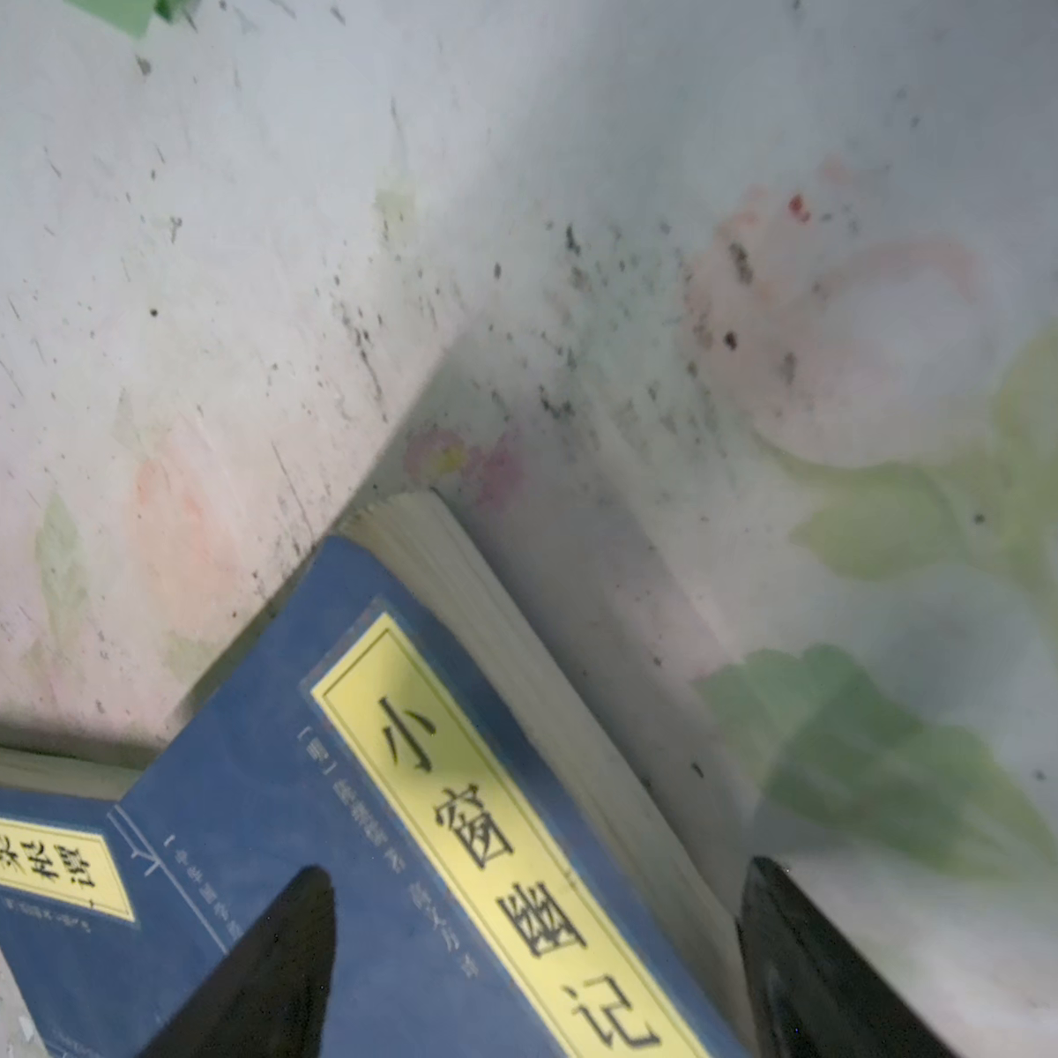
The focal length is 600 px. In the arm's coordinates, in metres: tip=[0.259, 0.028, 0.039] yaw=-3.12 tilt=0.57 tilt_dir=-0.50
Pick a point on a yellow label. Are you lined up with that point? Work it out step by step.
Yellow label: at (605, 1008)
Where the gripper would land: (542, 865)
Error right in the image ≈ 0.010 m
Error up in the image ≈ -0.025 m
Image right, in the arm's axes = (cos(yaw), sin(yaw)) = (cos(-3.12), sin(-3.12)) = (-1.000, -0.022)
Image up, in the arm's axes = (-sin(yaw), cos(yaw)) = (0.022, -1.000)
Move = error right · image right + error up · image up = 0.010 · (-1.000, -0.022) + (-0.025) · (0.022, -1.000) = (-0.011, 0.025) m
Target = tip + move = (0.259, 0.028) + (-0.011, 0.025) = (0.248, 0.053) m
Length of the move = √((-0.011)² + 0.025²) = 0.027 m
Lined up (within 0.02 m)? 0.027 ≥ 0.02, so no
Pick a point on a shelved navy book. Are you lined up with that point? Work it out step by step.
Shelved navy book: at (352, 758)
Where the gripper would land: (542, 865)
Error right in the image ≈ -0.041 m
Error up in the image ≈ 0.008 m
Image right, in the arm's axes = (cos(yaw), sin(yaw)) = (cos(-3.12), sin(-3.12)) = (-1.000, -0.022)
Image up, in the arm's axes = (-sin(yaw), cos(yaw)) = (0.022, -1.000)
Move = error right · image right + error up · image up = -0.041 · (-1.000, -0.022) + 0.008 · (0.022, -1.000) = (0.041, -0.007) m
Target = tip + move = (0.259, 0.028) + (0.041, -0.007) = (0.300, 0.021) m
Length of the move = √(0.041² + (-0.007)²) = 0.042 m
Lined up (within 0.02 m)? 0.042 ≥ 0.02, so no
